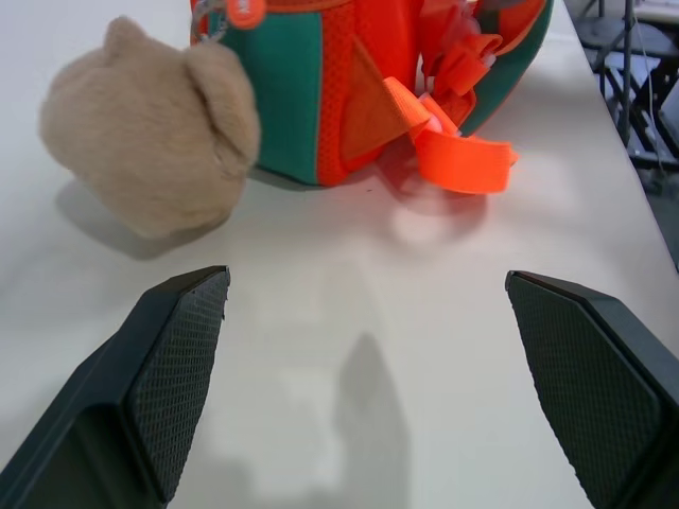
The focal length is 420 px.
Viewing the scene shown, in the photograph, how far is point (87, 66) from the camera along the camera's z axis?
0.511 feet

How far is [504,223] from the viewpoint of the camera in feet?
0.775

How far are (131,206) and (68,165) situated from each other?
2.7 centimetres

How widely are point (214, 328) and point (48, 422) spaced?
0.136 feet

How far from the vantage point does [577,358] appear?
0.075 m

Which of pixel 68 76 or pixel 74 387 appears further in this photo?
pixel 68 76

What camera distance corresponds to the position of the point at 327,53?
17.6 cm

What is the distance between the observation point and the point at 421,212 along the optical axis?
237 mm

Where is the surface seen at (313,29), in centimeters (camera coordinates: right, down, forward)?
(-1.1, -9.3, 16.9)

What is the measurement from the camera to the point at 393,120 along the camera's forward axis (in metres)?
0.197

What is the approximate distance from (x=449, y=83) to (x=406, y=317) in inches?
5.07

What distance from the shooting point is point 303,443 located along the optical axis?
0.503ft

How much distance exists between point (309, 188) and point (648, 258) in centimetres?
19.4

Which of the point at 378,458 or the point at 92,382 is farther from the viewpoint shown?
the point at 378,458

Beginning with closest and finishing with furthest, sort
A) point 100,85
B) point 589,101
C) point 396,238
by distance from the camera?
point 100,85 < point 396,238 < point 589,101

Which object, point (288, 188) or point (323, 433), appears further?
point (288, 188)

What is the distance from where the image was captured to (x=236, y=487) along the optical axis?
0.468 feet

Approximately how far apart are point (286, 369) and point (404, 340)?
2.05 inches

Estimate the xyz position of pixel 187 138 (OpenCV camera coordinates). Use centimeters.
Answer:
(-5.8, -4.5, 16.0)

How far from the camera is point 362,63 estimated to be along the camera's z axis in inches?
7.18

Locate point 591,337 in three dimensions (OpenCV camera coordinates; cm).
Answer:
(4.4, 1.4, 7.2)

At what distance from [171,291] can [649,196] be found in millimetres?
304

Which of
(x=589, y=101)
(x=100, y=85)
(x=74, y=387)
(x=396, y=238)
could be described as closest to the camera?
(x=74, y=387)
